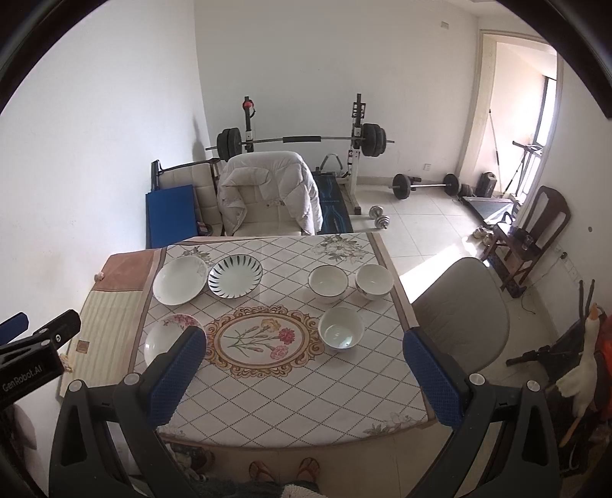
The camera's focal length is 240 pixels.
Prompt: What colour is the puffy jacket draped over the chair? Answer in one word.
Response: White

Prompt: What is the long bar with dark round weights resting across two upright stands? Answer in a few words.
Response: A barbell on a rack

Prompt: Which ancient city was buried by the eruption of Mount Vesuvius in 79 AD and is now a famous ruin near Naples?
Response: Pompeii was buried by the eruption of Mount Vesuvius in 79 AD.

Prompt: Which would the camera see as farther away: pixel (471, 177) or the floral medallion at (264, 339)? Tell me briefly.
Response: The more distant is pixel (471, 177).

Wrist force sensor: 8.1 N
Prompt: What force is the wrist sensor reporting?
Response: The wrist sensor is reporting a force of 8.1 N.

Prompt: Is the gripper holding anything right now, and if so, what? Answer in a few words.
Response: Nothing, it's empty

